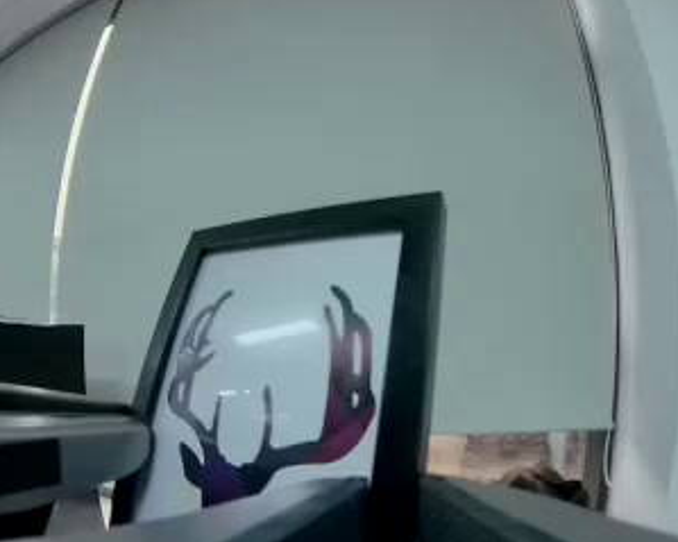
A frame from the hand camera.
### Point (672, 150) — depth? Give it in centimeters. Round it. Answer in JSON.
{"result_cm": 50}

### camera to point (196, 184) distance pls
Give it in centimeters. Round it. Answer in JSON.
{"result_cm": 92}

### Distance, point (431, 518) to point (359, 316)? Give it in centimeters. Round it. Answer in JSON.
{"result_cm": 7}

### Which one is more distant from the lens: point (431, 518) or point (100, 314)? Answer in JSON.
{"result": "point (100, 314)"}

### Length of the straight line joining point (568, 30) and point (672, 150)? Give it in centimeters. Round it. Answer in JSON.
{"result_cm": 56}

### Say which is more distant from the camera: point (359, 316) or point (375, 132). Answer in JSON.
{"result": "point (375, 132)"}

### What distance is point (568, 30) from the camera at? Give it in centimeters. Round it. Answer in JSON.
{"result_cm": 79}

